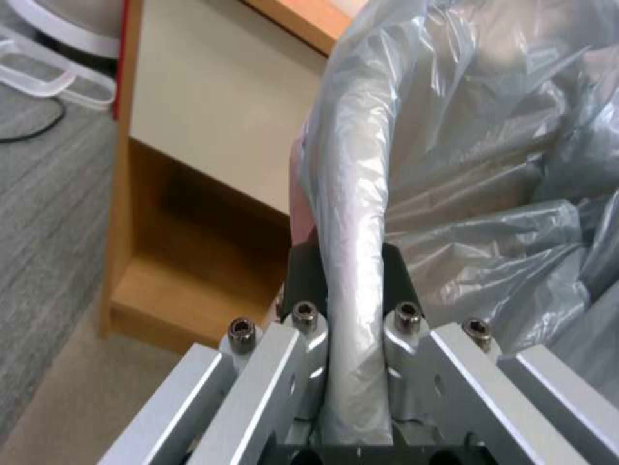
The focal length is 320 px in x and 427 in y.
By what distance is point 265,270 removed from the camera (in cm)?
63.3

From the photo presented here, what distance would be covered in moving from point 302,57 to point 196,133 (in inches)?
5.14

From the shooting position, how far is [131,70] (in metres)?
0.314

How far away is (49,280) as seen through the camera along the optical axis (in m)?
0.495

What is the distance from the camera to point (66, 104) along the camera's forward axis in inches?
30.11

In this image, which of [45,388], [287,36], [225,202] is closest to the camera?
[287,36]

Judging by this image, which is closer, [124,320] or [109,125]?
[124,320]

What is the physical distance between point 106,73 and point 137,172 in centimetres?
67.4

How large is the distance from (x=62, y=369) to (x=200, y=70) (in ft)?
1.217

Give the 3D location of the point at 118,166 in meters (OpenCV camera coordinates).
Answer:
(-0.220, -0.057, 0.359)

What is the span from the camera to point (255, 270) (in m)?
0.620

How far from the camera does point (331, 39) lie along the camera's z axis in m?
0.286

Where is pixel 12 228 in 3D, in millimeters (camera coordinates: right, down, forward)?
(-493, -5, 516)

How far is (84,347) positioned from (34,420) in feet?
0.289

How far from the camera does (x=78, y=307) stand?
49.1 centimetres

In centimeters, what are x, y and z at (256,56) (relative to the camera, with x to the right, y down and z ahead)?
(-5.1, -12.9, 30.6)

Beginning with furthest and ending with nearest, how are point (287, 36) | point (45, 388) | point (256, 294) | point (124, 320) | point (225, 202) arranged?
point (225, 202) > point (256, 294) > point (124, 320) > point (45, 388) > point (287, 36)

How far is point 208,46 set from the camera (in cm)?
30.2

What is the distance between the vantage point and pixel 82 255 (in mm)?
547

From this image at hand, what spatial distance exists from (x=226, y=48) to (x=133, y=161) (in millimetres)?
170

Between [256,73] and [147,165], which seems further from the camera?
[147,165]

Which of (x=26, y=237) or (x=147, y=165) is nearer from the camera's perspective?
(x=147, y=165)

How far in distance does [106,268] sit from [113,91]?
0.623 meters
